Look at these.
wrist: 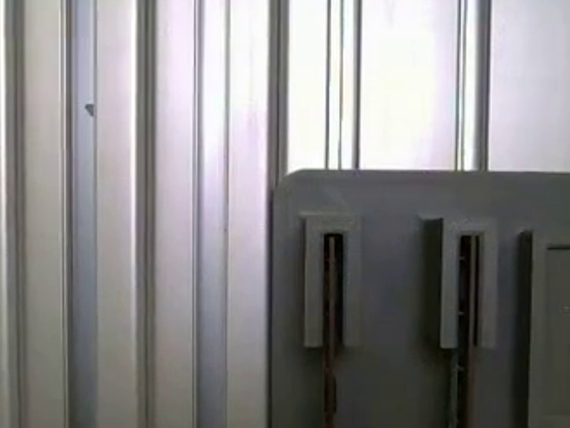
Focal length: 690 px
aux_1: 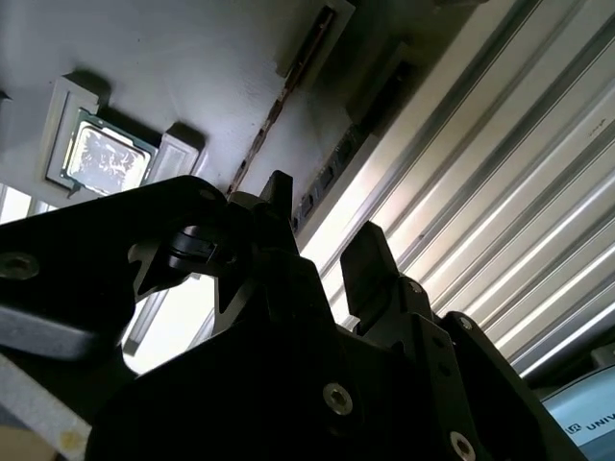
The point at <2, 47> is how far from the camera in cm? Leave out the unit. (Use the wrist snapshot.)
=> 21.4
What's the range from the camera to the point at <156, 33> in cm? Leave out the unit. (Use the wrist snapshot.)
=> 21.4
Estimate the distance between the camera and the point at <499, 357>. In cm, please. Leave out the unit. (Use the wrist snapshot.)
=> 19.8
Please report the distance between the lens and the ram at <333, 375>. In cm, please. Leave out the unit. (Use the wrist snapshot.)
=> 19.6
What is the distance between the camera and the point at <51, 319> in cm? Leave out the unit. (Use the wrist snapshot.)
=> 20.8
